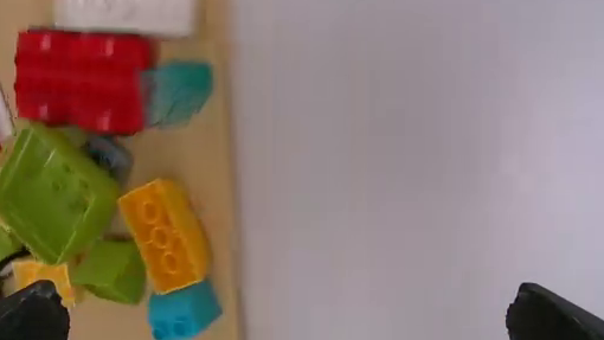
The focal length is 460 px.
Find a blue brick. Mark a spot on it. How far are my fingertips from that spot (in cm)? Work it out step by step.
Where the fingertips would meet: pixel (284, 308), depth: about 9.5 cm
Blue brick: pixel (184, 313), depth: about 26.7 cm
Forward = object depth - fingertip depth = 26.7 - 9.5 = 17.2 cm
Right of the fingertips: about -5.7 cm
Down from the fingertips: about 6.5 cm
Straight-line distance = sqrt(forward^2 + right^2 + down^2) = sqrt(17.2^2 + (-5.7)^2 + 6.5^2) = 19.3 cm
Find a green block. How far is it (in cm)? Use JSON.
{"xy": [50, 191], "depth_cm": 28.4}
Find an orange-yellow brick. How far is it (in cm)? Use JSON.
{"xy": [166, 235], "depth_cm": 27.0}
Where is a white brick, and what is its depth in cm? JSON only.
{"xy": [126, 5], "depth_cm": 27.1}
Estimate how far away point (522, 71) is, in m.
0.223
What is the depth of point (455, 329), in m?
0.249
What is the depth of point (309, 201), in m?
0.266
